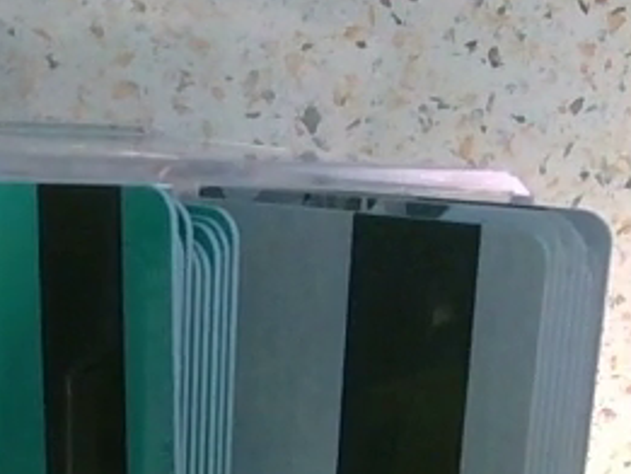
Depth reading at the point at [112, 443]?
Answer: about 8.8 centimeters
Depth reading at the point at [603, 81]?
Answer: about 17.6 centimeters
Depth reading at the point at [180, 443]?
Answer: about 8.7 centimeters
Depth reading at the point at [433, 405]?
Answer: about 9.4 centimeters
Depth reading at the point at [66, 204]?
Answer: about 8.7 centimeters
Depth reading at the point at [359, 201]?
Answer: about 9.6 centimeters
